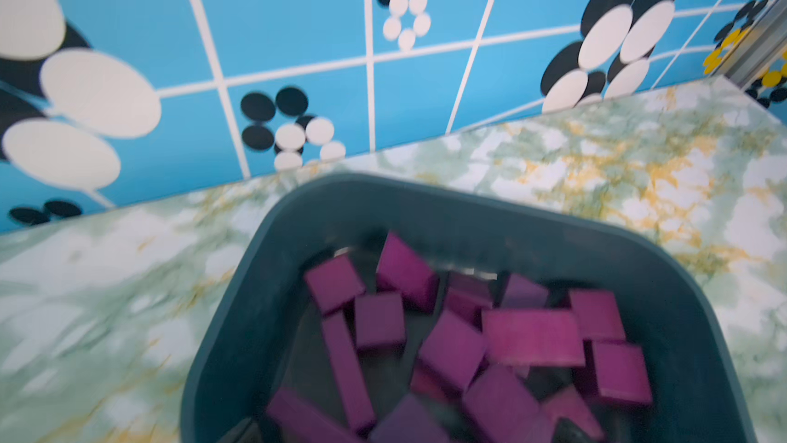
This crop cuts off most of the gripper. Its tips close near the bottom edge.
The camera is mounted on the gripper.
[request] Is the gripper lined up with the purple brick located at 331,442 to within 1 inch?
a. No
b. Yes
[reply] a
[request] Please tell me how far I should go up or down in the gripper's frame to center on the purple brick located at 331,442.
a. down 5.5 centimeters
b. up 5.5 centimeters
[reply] a
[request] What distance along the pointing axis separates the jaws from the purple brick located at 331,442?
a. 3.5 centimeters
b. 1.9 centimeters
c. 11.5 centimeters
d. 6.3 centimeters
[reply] a
